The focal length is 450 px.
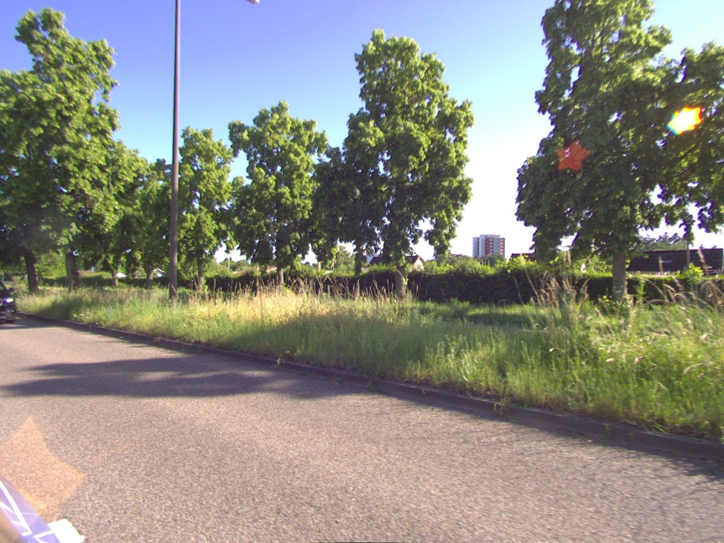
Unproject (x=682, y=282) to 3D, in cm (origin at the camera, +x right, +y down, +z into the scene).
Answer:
(1441, 46, 2019)

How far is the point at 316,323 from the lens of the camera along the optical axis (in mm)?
8687

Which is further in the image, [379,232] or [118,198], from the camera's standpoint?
[379,232]

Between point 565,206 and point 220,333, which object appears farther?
point 565,206

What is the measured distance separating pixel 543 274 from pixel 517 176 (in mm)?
5489

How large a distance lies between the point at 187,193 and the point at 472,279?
26.4 meters

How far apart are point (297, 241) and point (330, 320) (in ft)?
78.6

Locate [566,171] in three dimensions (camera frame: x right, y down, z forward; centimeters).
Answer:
(812, -387, 1786)

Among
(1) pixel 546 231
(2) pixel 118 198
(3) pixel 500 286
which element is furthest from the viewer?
(3) pixel 500 286

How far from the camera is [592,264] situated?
24704 mm

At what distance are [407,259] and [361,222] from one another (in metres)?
4.43

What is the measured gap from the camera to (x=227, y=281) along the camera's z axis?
45.1 metres

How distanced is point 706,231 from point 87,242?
27.4 meters

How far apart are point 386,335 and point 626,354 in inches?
130

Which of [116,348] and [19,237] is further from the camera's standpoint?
[19,237]

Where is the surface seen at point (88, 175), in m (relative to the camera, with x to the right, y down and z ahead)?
(-12.17, -4.14, 20.14)

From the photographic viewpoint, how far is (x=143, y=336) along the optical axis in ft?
35.8

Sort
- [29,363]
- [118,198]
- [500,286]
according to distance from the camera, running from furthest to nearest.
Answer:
[500,286], [118,198], [29,363]

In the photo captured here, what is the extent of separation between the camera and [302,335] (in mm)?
8167

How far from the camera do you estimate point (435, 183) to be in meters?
24.6

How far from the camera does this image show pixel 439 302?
28.2 m

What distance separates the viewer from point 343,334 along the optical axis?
310 inches

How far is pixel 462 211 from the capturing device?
79.7 feet
